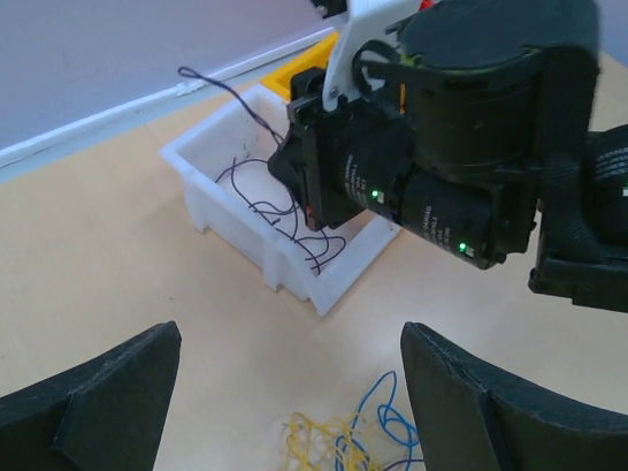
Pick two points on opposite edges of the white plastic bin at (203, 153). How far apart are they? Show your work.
Physical size ≈ 18.6 cm
Opposite edges: (180, 136), (358, 276)
Size in pixels = sqrt((358 - 180)^2 + (276 - 136)^2) = 226 px
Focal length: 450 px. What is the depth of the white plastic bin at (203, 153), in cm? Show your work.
Depth = focal length * physical size / size in pixels = 450 * 18.6 / 226 = 37.0 cm
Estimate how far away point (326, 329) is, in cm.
38.8
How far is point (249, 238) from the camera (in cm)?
38.0
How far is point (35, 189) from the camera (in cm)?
42.5
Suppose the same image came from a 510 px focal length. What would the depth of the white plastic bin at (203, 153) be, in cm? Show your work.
Depth = focal length * physical size / size in pixels = 510 * 18.6 / 226 = 42.0 cm
